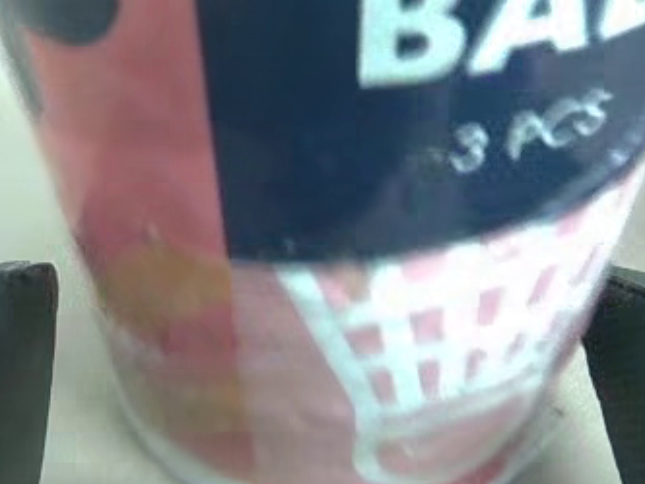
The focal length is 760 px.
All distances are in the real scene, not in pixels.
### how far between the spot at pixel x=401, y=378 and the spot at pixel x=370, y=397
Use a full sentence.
The straight-line distance between the spot at pixel x=401, y=378 and the spot at pixel x=370, y=397 is 0.4cm.

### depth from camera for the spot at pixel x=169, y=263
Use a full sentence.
From the viewpoint of this photo, the spot at pixel x=169, y=263 is 6.3cm away.

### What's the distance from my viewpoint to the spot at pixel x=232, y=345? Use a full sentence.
The spot at pixel x=232, y=345 is at a depth of 6.7cm.

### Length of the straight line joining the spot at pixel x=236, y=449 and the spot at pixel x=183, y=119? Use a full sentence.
The actual distance between the spot at pixel x=236, y=449 and the spot at pixel x=183, y=119 is close to 4.2cm.

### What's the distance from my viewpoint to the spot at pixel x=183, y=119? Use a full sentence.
The distance from the camera to the spot at pixel x=183, y=119 is 5.3cm.

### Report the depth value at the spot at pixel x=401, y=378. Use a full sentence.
The estimated depth of the spot at pixel x=401, y=378 from the camera is 7.0cm.

